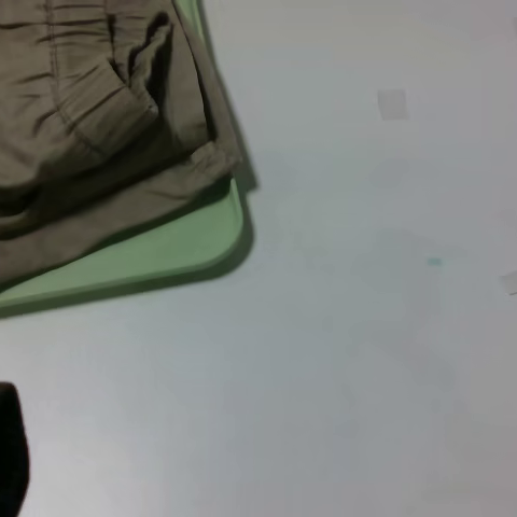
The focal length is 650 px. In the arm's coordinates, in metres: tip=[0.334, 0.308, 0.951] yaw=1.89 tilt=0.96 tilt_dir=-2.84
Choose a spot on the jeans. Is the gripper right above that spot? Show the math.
Jeans: pixel (50, 141)
Where the gripper would land: below the picture
Error right in the picture ~ -0.131 m
Error up in the picture ~ 0.233 m
Picture right, in the arm's axes = (cos(yaw), sin(yaw)) = (cos(1.89), sin(1.89)) = (-0.314, 0.949)
Picture up, in the arm's axes = (-sin(yaw), cos(yaw)) = (-0.949, -0.314)
Move = error right * picture right + error up * picture up = -0.131 * (-0.314, 0.949) + 0.233 * (-0.949, -0.314) = (-0.180, -0.197) m
New position = tip + move = (0.334, 0.308) + (-0.180, -0.197) = (0.154, 0.111) m
Length of the move = sqrt((-0.180)**2 + (-0.197)**2) = 0.267 m
Lined up (within 0.02 m)? 0.267 >= 0.02, so no
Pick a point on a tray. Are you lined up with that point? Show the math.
Tray: pixel (168, 253)
Where the gripper would land: below the picture
Error right in the picture ~ -0.061 m
Error up in the picture ~ 0.181 m
Picture right, in the arm's axes = (cos(yaw), sin(yaw)) = (cos(1.89), sin(1.89)) = (-0.314, 0.949)
Picture up, in the arm's axes = (-sin(yaw), cos(yaw)) = (-0.949, -0.314)
Move = error right * picture right + error up * picture up = -0.061 * (-0.314, 0.949) + 0.181 * (-0.949, -0.314) = (-0.153, -0.115) m
New position = tip + move = (0.334, 0.308) + (-0.153, -0.115) = (0.181, 0.193) m
Length of the move = sqrt((-0.153)**2 + (-0.115)**2) = 0.191 m
Lined up (within 0.02 m)? 0.191 >= 0.02, so no
